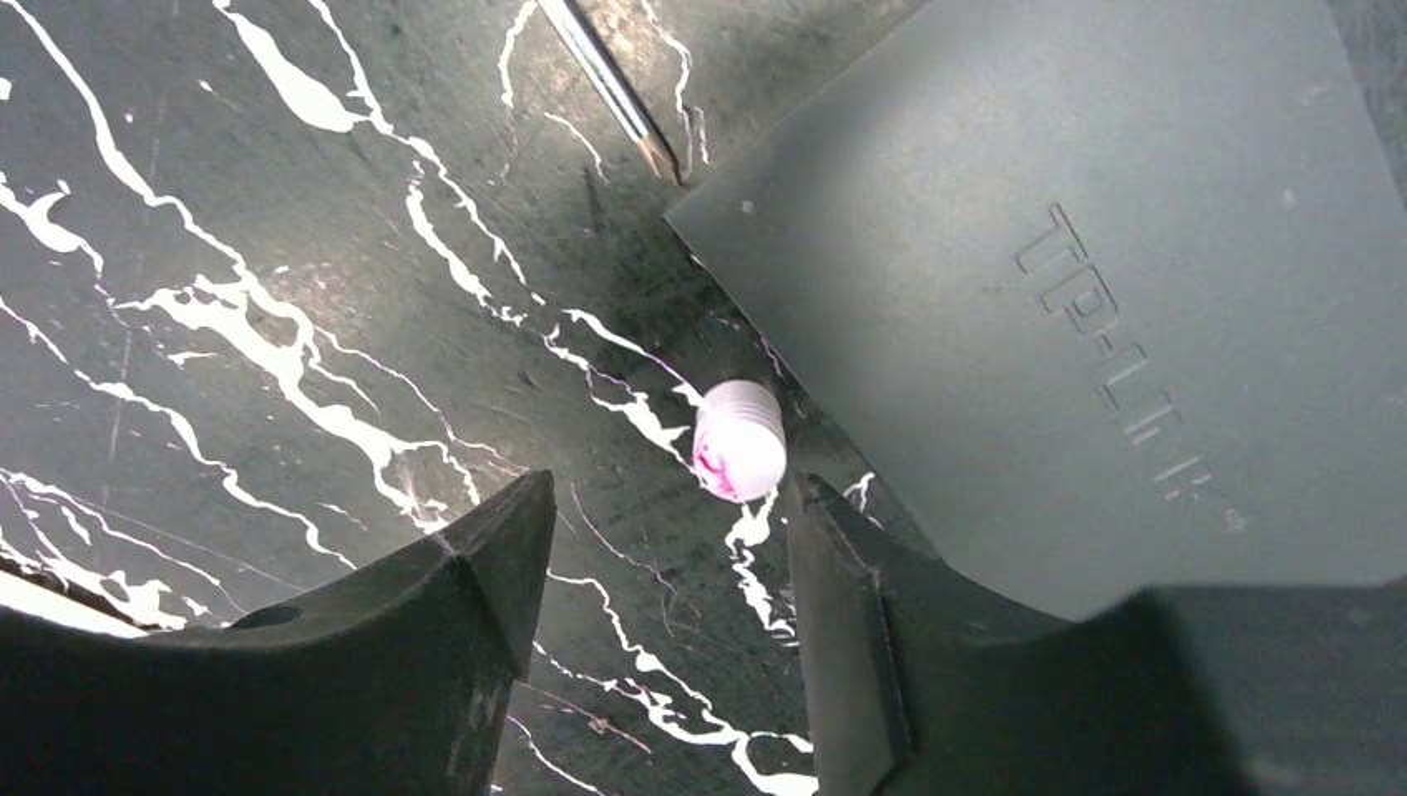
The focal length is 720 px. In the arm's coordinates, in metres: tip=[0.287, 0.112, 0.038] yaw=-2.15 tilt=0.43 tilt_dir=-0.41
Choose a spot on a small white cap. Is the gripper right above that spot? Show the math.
Small white cap: pixel (740, 440)
Spot straight below the gripper: (679, 429)
Offset right in the picture ≈ 0.016 m
Offset up in the picture ≈ 0.009 m
Picture right, in the arm's axes = (cos(yaw), sin(yaw)) = (cos(-2.15), sin(-2.15)) = (-0.547, -0.837)
Picture up, in the arm's axes = (-sin(yaw), cos(yaw)) = (0.837, -0.547)
Move = offset right · picture right + offset up · picture up = 0.016 · (-0.547, -0.837) + 0.009 · (0.837, -0.547) = (-0.001, -0.018) m
Target = tip + move = (0.287, 0.112) + (-0.001, -0.018) = (0.286, 0.094) m
Length of the move = √((-0.001)² + (-0.018)²) = 0.018 m
Lined up (within 0.02 m)? 0.018 < 0.02, so yes
